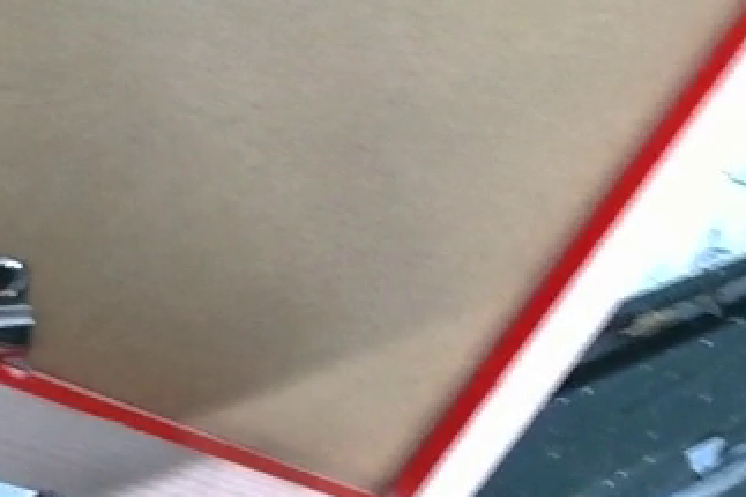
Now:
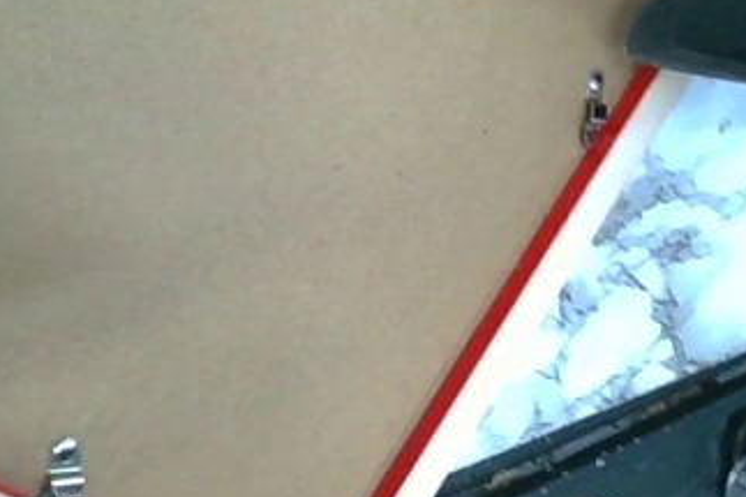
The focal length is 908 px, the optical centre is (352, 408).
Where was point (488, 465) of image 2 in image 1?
[635, 305]
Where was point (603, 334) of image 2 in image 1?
out of view
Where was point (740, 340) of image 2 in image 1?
out of view
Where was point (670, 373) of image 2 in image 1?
out of view
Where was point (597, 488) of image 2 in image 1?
out of view
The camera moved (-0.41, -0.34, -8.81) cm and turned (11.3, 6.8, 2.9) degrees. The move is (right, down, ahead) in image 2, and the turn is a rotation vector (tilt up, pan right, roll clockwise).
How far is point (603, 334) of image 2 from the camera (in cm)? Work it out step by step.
Same point in image 1: out of view, so can't triangulate
Depth ~ 34.8 cm
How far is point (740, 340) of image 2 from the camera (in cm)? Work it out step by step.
Same point in image 1: out of view, so can't triangulate
Depth ~ 41.7 cm
